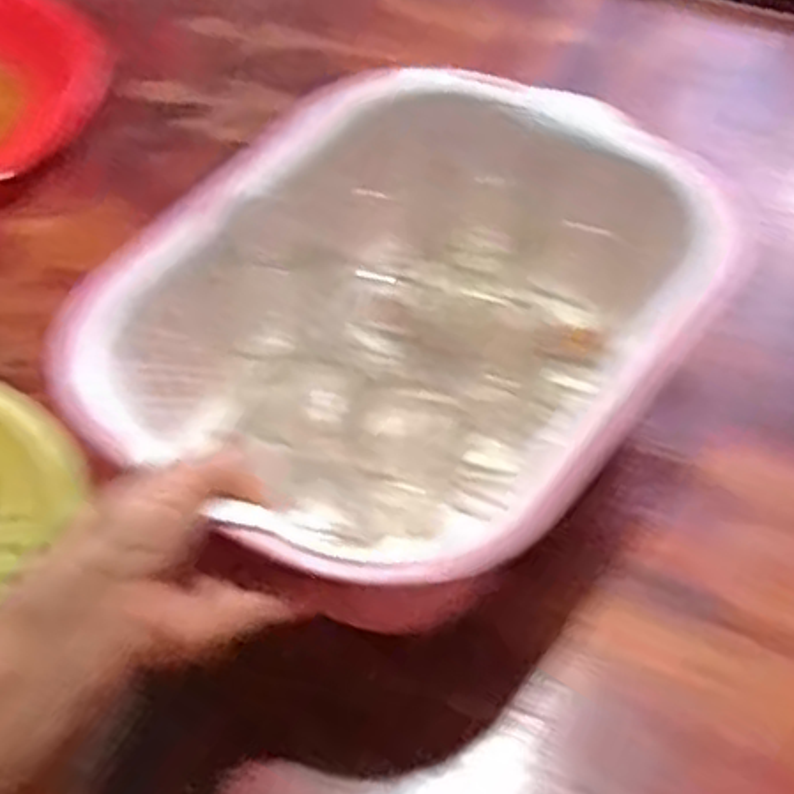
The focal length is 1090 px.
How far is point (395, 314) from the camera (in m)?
0.472
